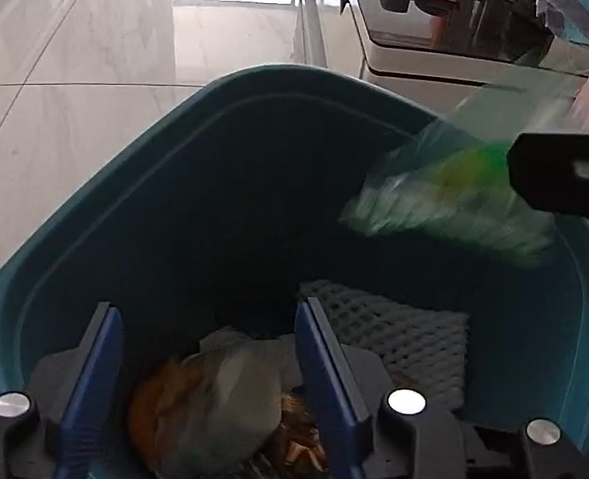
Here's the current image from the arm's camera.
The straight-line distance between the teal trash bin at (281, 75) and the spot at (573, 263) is 15 centimeters.
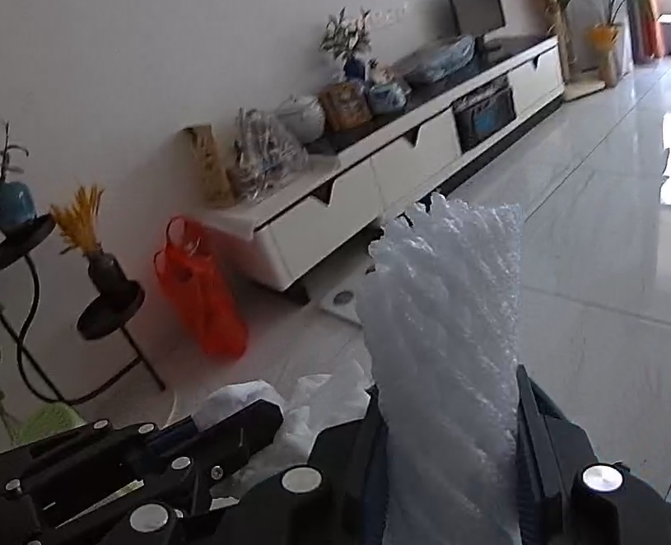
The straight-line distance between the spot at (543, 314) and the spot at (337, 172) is 81 centimeters.
